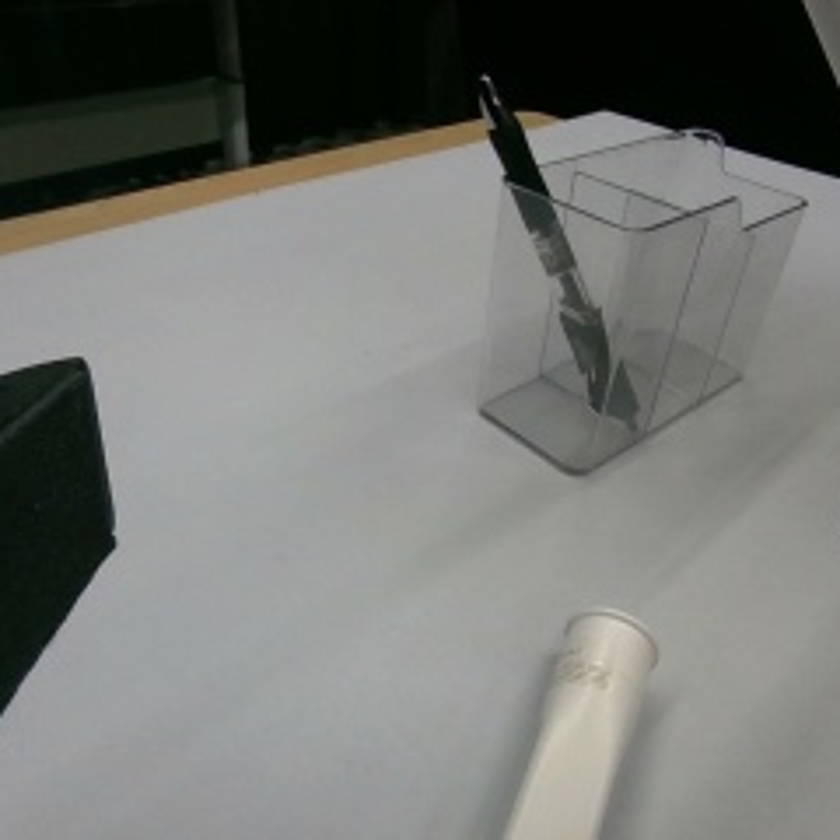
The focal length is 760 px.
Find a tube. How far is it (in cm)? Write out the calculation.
Location: (582, 726)
Endpoints: (543, 718), (623, 745)
Size in the image = sqrt((623 - 543)**2 + (745 - 718)**2) = 84 px
True size ~ 2.0 cm
Distance = focal length * true size / size in the image = 760 * 2.0 / 84 = 18.1 cm
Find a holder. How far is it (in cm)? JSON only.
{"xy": [680, 299], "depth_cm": 27.8}
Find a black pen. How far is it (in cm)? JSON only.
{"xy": [551, 264], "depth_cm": 26.5}
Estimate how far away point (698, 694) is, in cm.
22.2
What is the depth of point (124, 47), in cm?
181.3
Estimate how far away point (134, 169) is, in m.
2.024
